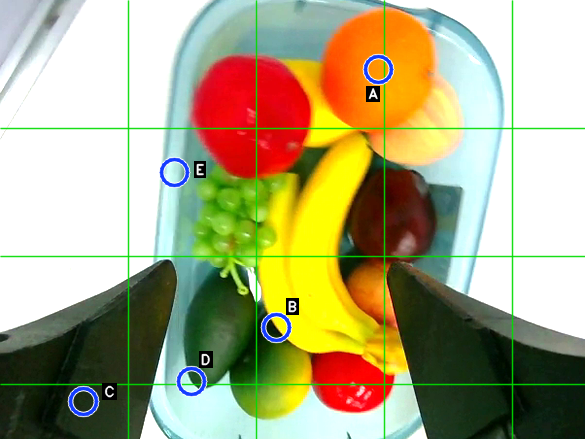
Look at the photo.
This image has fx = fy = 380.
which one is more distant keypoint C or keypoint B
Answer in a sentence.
Comparing keypoint B and keypoint C, the more distant object is keypoint B.
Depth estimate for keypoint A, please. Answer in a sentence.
Relative to the camera, keypoint A sits at a depth of 22.6 cm.
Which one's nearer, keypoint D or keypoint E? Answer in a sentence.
Of keypoint D and keypoint E, the shallower in depth is keypoint E.
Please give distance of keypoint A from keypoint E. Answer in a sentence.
distance from keypoint A to keypoint E is roughly 14.3 cm
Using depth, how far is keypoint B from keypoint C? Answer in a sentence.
From keypoint B to keypoint C it is 26.1 cm.
